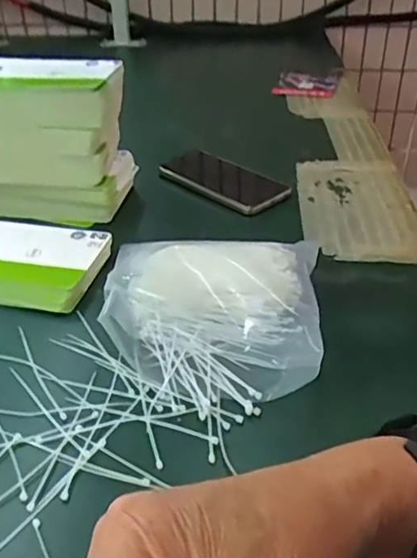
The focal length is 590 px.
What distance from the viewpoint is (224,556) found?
0.21 m

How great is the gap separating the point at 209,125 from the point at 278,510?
600 millimetres

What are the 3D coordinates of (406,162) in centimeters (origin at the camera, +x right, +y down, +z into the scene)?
(47.1, -27.6, 141.3)

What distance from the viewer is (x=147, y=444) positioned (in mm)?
396

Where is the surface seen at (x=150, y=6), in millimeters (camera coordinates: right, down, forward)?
(-126, -587, 1280)

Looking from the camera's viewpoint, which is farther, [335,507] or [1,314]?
[1,314]

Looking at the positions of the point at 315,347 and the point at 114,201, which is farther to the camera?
the point at 114,201

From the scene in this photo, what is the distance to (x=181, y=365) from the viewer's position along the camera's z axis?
1.478ft

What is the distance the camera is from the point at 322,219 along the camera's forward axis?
63.9cm

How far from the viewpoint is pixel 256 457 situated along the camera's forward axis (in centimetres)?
40.3

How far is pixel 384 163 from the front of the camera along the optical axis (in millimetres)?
731

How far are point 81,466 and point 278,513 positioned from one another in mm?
195

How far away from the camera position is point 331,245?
588mm

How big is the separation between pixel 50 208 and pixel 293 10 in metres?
0.88

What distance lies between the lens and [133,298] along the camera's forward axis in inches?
19.19

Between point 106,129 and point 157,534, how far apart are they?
47.0 centimetres

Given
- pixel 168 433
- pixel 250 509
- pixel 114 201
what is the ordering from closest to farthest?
pixel 250 509
pixel 168 433
pixel 114 201

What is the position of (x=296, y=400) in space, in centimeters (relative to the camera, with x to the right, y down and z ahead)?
(6.2, 8.5, 41.7)

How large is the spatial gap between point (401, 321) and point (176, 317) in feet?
0.61

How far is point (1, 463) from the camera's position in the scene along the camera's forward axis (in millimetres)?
386

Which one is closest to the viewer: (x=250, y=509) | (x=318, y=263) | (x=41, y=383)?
(x=250, y=509)

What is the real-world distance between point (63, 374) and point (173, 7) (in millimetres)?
1059

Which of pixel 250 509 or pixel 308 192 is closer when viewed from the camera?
pixel 250 509
